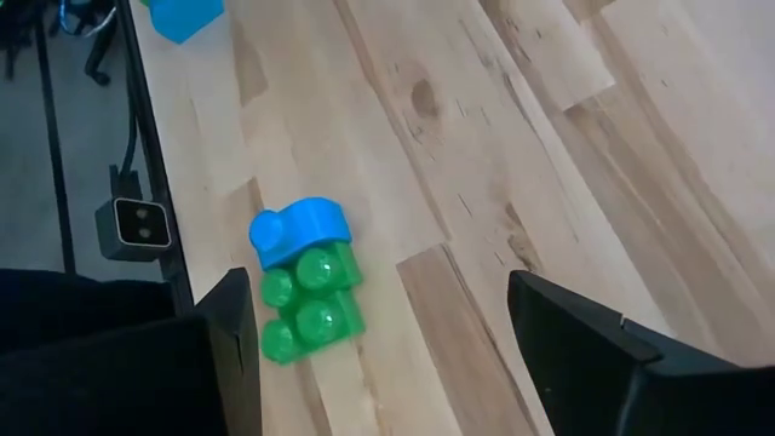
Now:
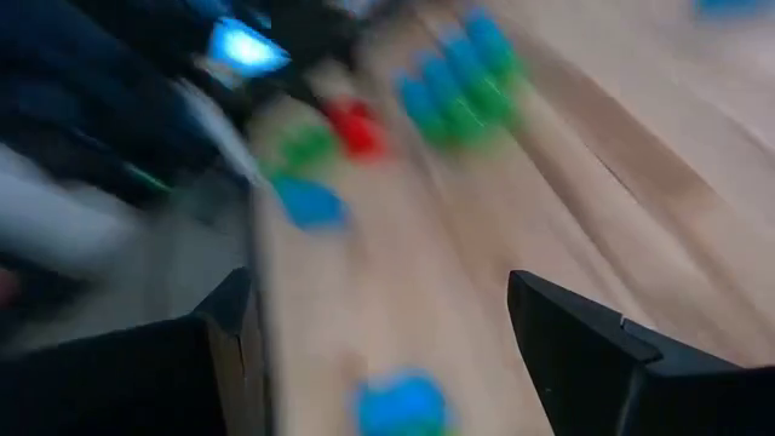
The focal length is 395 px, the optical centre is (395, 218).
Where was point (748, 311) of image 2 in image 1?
[653, 111]
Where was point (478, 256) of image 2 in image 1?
[390, 69]
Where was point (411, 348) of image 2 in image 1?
[317, 172]
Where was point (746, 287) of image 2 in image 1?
[656, 87]
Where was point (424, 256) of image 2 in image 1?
[331, 72]
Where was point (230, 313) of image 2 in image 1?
on the gripper
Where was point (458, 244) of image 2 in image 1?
[368, 56]
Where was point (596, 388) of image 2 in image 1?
on the gripper
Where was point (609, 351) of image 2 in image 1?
on the gripper
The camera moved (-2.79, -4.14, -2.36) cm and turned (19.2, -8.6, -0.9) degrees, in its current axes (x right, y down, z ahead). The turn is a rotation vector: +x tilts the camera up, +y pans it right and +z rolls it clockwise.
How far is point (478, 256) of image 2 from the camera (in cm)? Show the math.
In image 1: (390, 69)
Lens distortion: small
With the camera's turn undone = (390, 69) rotated by (-19.2, 8.6, 0.9) degrees = (450, 208)
Disparity in y = 208 - 256 = -48 px
Pixels from centre = 208 - 218 = -10 px
Depth = (focal length · move down - pixels from centre · move ahead) / disparity = (395 · (-4.14) - (-10) · (-2.36)) / (-48) = (-1635.3 - 23.6) / (-48) = -1658.9 / (-48) = 34.6 cm
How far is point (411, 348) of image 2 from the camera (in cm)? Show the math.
In image 1: (317, 172)
Lens distortion: small
With the camera's turn undone = (317, 172) rotated by (-19.2, 8.6, 0.9) degrees = (377, 305)
Disparity in y = 305 - 348 = -43 px
Pixels from centre = 305 - 218 = 87 px
Depth = (focal length · move down - pixels from centre · move ahead) / disparity = (395 · (-4.14) - 87 · (-2.36)) / (-43) = (-1635.3 - (-205.32)) / (-43) = -1429.98 / (-43) = 33.3 cm
